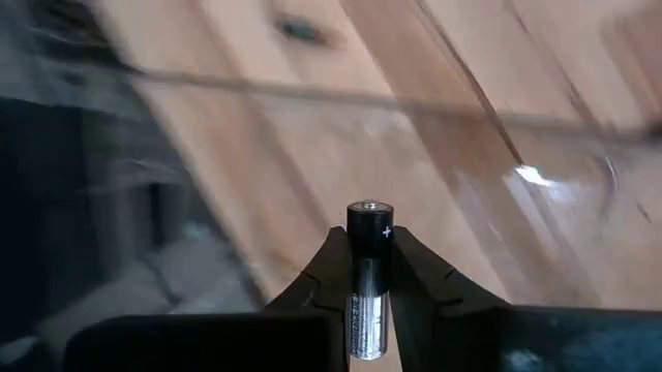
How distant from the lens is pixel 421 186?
214 mm

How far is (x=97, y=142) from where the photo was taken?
303mm

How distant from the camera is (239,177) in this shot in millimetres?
266

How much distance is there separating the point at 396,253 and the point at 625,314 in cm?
5.4

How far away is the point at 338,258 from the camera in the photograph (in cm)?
8.2

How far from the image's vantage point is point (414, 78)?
0.642ft

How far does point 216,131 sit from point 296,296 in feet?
0.731

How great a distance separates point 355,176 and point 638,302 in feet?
0.584

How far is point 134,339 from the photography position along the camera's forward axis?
0.036 meters

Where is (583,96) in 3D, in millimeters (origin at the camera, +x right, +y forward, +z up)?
(126, 169, 46)

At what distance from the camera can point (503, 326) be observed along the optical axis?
0.127 feet

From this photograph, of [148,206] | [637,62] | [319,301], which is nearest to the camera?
[319,301]

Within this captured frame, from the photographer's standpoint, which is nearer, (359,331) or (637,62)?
(359,331)

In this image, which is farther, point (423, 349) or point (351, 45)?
point (351, 45)

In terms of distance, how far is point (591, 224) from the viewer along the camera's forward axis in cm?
18.5

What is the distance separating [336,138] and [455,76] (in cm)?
8.2

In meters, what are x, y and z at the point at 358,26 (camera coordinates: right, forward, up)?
(0.014, 0.198, 0.095)

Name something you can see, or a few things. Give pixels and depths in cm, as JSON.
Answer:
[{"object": "dark-and-silver battery", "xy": [369, 279], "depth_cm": 9.8}]
